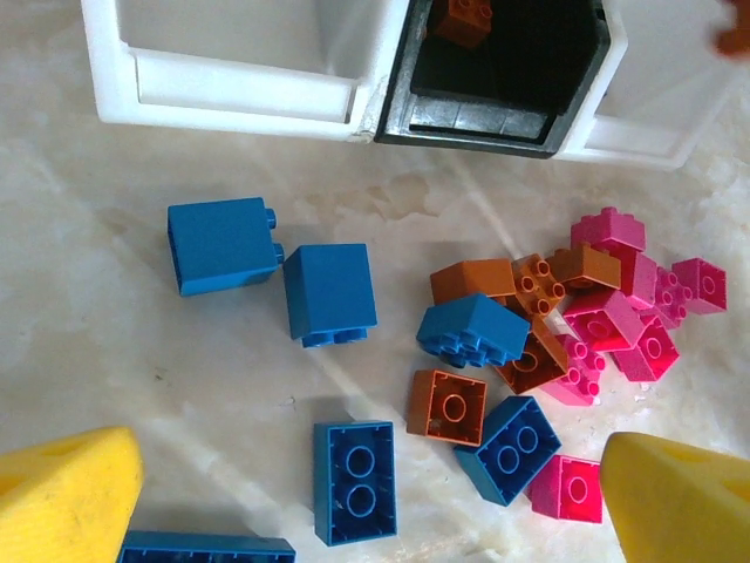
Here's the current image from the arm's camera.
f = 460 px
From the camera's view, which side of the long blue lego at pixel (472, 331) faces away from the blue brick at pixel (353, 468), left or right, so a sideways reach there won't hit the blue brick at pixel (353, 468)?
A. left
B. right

B.

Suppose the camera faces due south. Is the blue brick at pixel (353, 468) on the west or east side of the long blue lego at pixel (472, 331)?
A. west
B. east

B.

